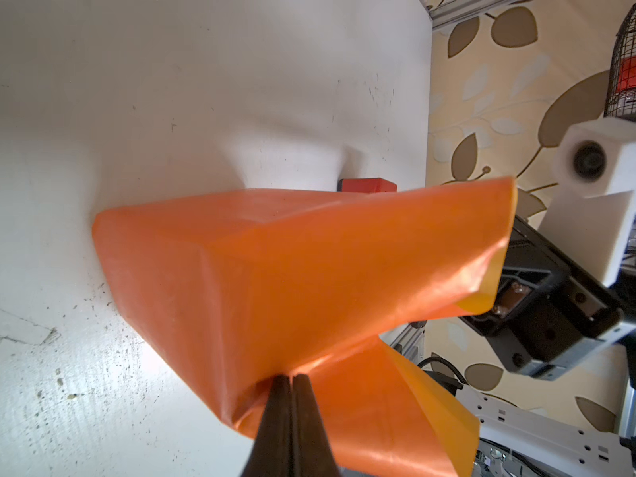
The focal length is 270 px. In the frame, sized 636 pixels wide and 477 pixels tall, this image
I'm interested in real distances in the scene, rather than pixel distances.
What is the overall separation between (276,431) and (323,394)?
0.120 feet

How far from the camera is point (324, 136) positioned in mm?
366

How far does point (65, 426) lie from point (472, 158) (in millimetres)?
858

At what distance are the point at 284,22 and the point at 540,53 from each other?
642 mm

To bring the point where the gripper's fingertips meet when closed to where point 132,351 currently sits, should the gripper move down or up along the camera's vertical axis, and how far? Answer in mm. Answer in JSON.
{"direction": "down", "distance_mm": 31}

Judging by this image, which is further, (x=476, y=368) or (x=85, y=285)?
(x=476, y=368)

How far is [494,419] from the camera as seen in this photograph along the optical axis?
453 millimetres

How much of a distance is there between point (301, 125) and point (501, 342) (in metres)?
0.278

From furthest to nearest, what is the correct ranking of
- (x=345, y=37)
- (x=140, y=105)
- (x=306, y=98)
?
(x=345, y=37) > (x=306, y=98) > (x=140, y=105)

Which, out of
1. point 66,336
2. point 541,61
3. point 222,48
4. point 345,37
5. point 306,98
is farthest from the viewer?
point 541,61

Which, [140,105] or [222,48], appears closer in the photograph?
[140,105]

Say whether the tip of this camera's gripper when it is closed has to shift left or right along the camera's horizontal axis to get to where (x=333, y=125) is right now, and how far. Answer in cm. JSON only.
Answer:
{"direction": "right", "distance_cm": 3.0}

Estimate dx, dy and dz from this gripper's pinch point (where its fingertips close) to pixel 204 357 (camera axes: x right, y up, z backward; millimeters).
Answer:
(-33, 8, -4)

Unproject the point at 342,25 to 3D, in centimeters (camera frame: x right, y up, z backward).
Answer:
(3.3, 27.9, -37.8)

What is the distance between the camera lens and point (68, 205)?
0.154 metres

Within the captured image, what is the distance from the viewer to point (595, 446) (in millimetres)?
393

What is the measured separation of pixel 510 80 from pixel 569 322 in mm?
691

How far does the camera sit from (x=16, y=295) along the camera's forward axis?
0.137 m

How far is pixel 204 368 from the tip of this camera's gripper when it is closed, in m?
0.034

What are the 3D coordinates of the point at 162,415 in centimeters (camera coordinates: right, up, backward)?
(-13.3, -14.2, -21.4)

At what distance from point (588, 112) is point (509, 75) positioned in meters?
0.167

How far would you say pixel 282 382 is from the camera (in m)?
0.086

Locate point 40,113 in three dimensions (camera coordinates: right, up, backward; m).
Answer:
(-0.163, 0.069, -0.140)

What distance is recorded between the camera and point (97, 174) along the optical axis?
16.5 centimetres

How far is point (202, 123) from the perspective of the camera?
22.2 centimetres

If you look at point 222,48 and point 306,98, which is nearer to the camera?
point 222,48

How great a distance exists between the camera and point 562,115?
62.9 cm
